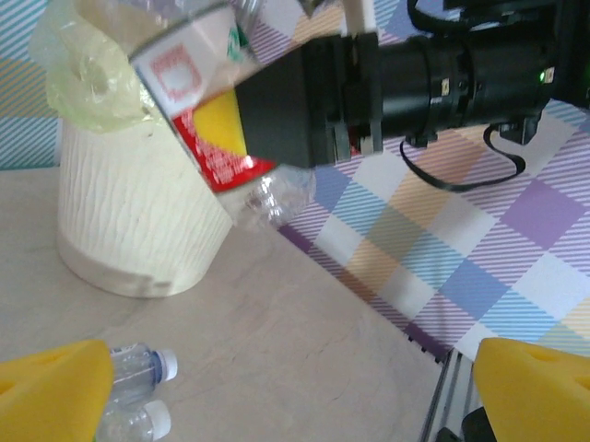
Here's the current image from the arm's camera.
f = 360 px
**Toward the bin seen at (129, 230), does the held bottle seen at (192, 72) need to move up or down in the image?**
down

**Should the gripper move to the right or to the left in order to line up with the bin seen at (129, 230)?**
left

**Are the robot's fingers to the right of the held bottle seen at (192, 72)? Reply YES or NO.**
YES

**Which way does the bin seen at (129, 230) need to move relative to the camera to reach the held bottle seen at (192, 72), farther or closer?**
closer

